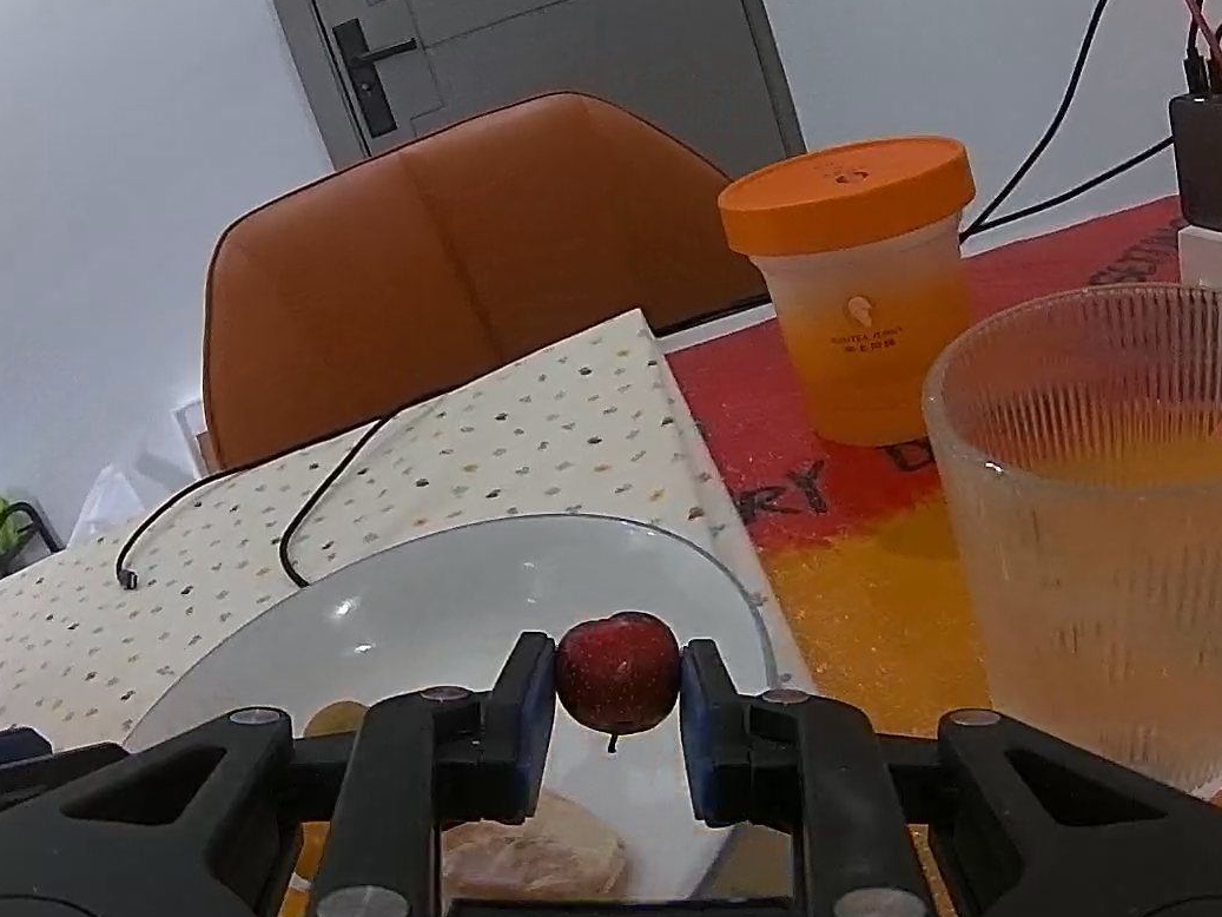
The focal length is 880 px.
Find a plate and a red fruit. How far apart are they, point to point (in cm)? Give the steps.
Plate: at (424, 612), depth ≈ 29.0 cm
Red fruit: at (614, 670), depth ≈ 12.6 cm
Difference across the image ≈ 7.0 cm
Depth difference = 29.0 - 12.6 = 16.4 cm
Distance = sqrt(difference across the image^2 + depth difference^2) = sqrt(7.0^2 + 16.4^2) = 17.8 cm
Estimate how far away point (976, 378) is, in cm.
17.6
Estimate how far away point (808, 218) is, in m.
0.298
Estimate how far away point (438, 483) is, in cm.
43.0
